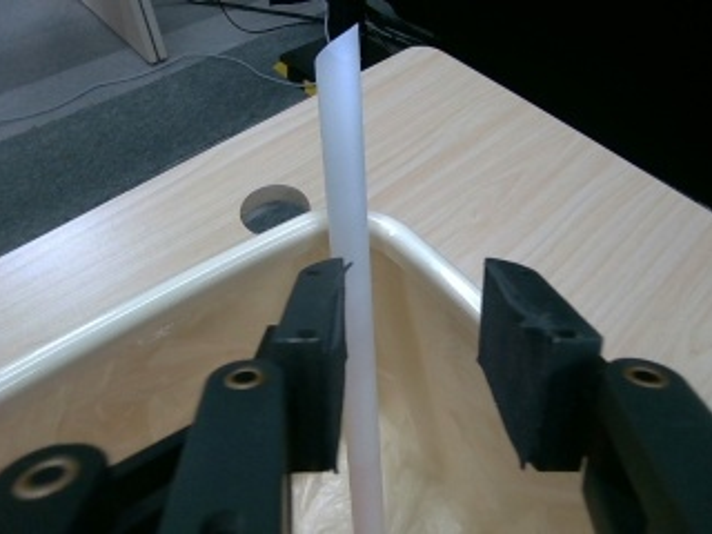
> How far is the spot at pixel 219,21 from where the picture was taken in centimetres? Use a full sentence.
From the viewpoint of this photo, the spot at pixel 219,21 is 161.0 cm away.
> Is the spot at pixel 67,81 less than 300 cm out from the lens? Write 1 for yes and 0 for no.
1
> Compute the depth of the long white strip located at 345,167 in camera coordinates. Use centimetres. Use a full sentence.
The long white strip located at 345,167 is at a depth of 11.0 cm.
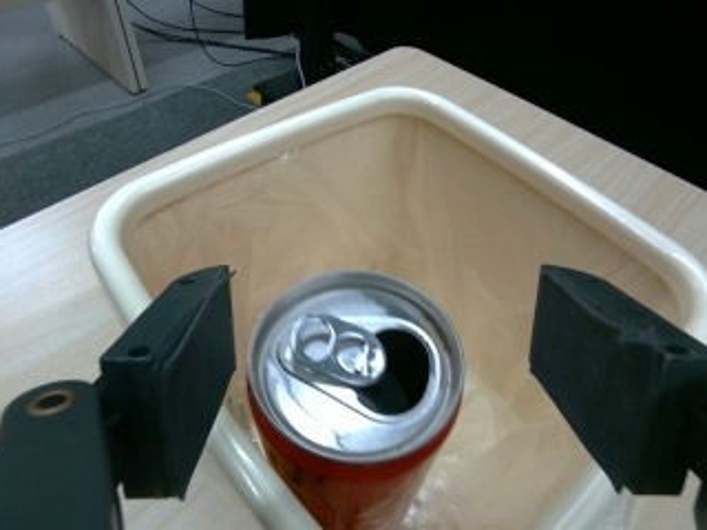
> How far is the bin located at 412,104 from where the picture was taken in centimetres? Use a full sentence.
From the viewpoint of this photo, the bin located at 412,104 is 21.0 cm away.
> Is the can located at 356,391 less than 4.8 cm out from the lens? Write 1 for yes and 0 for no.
0
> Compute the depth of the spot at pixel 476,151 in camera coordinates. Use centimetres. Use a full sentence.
The spot at pixel 476,151 is at a depth of 20.2 cm.
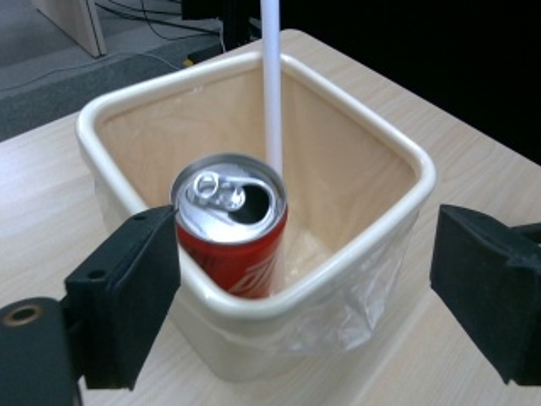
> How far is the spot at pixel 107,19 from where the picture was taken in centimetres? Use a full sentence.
From the viewpoint of this photo, the spot at pixel 107,19 is 173.4 cm away.
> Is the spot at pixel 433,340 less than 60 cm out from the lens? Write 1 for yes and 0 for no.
1
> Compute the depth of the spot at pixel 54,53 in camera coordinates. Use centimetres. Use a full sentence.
The spot at pixel 54,53 is at a depth of 153.7 cm.
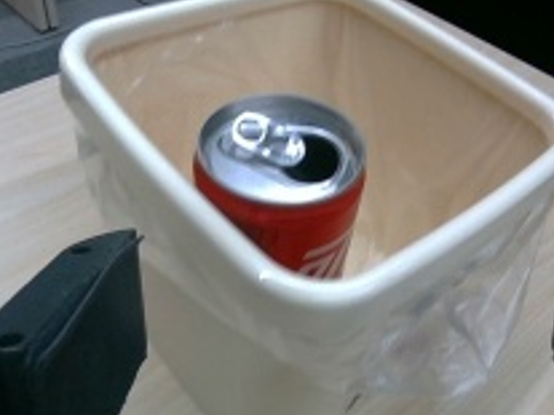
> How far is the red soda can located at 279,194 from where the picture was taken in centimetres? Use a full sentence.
From the viewpoint of this photo, the red soda can located at 279,194 is 17.6 cm away.
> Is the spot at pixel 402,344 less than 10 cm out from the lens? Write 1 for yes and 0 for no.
0
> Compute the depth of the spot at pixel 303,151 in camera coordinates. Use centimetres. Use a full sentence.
The spot at pixel 303,151 is at a depth of 18.9 cm.
